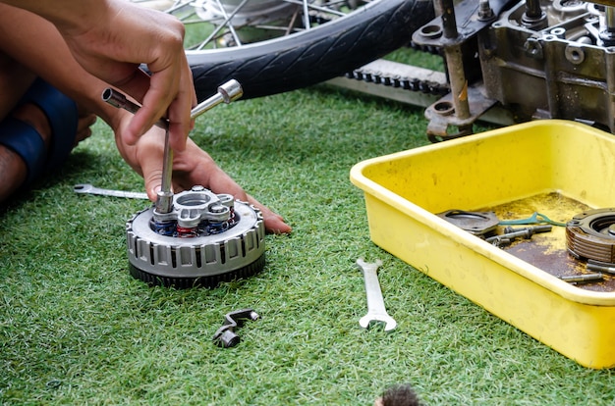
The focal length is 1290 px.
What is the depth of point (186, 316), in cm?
107.9
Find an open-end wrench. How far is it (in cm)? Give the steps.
Location: (107, 191)
Endpoints: (73, 187), (147, 197)
Apparent size = √((147 − 73)² + (197 − 187)²) = 75 px
Real size ≈ 7.8 cm
Distance = focal length × real size ÷ apparent size = 1290 × 7.8 ÷ 75 = 134.2 cm
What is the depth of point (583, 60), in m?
1.19
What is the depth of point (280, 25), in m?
1.59
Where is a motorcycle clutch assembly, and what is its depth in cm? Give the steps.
Location: (196, 241)
Endpoints: (128, 249), (264, 233)
Apparent size = √((264 − 128)² + (249 − 233)²) = 137 px
Real size ≈ 11.9 cm
Distance = focal length × real size ÷ apparent size = 1290 × 11.9 ÷ 137 = 112.1 cm
